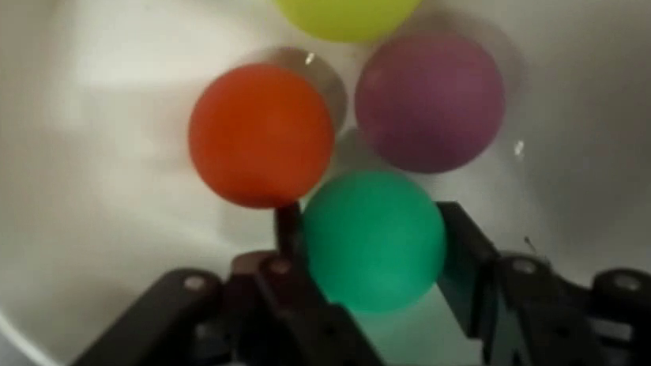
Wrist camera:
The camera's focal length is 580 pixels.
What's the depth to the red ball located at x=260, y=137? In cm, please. 13.6
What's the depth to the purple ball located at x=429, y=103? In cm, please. 14.5
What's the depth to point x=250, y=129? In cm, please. 13.5
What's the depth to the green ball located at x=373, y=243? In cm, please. 14.1
